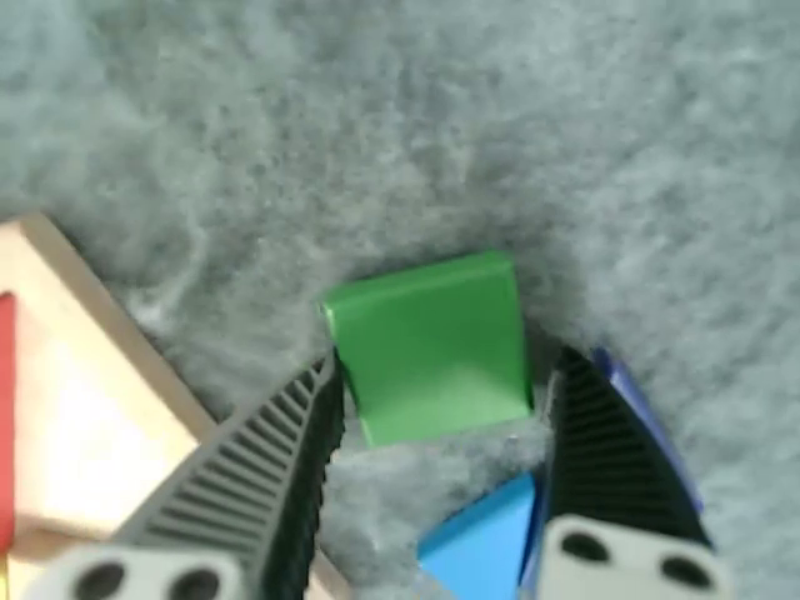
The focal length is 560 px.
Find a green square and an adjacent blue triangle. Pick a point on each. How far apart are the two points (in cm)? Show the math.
Green square: at (429, 338), depth: about 10.9 cm
Adjacent blue triangle: at (473, 553), depth: about 13.0 cm
Offset in the image plane: about 5.2 cm
Depth offset = 13.0 - 10.9 = 2.1 cm
Distance = sqrt(offset in the image plane^2 + depth offset^2) = sqrt(5.2^2 + 2.1^2) = 5.6 cm
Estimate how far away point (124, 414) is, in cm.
11.9
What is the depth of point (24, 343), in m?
0.111
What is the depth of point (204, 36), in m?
0.093
